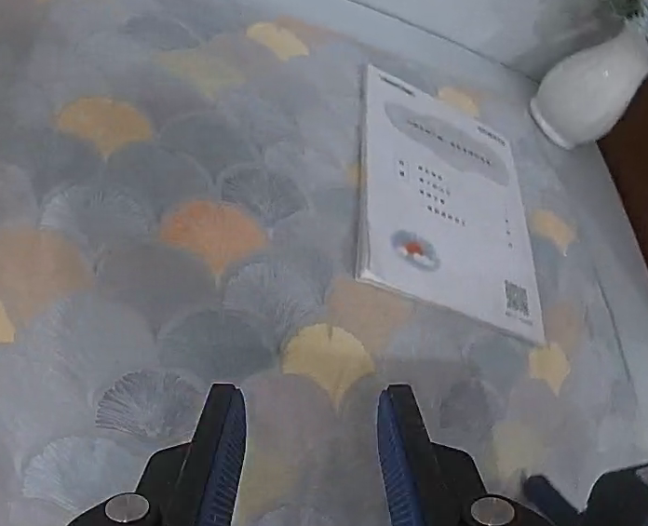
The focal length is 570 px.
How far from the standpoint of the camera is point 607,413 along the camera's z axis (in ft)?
1.336

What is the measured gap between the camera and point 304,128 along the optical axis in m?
0.386

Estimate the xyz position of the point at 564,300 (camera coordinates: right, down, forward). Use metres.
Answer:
(0.199, 0.031, 0.444)

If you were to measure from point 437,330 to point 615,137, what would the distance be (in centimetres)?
46.3

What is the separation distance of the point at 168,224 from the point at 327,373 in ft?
0.374

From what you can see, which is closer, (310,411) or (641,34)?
(310,411)

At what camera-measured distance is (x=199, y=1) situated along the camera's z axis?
1.333 ft

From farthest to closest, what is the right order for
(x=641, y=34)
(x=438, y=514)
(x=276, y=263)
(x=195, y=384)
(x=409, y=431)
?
(x=641, y=34)
(x=276, y=263)
(x=195, y=384)
(x=409, y=431)
(x=438, y=514)

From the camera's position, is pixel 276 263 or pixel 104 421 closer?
pixel 104 421

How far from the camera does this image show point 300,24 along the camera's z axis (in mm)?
456

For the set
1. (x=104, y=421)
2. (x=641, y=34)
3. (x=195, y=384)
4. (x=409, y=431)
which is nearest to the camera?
(x=409, y=431)

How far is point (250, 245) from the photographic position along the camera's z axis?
1.030 feet

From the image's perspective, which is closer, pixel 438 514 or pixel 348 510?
pixel 438 514

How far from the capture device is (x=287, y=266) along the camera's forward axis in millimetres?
319

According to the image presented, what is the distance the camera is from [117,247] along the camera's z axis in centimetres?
27.1

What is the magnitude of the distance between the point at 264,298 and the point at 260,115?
13.5cm

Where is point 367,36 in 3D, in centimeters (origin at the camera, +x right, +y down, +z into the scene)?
(4.1, -20.9, 50.2)

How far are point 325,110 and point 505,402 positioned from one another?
23.9 cm

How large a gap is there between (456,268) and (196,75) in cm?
21.8

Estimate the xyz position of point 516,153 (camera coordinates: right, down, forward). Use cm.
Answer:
(18.6, -10.5, 52.5)

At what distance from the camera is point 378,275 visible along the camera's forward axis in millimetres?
345

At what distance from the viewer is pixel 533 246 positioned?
1.501ft

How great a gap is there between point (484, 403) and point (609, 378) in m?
0.162
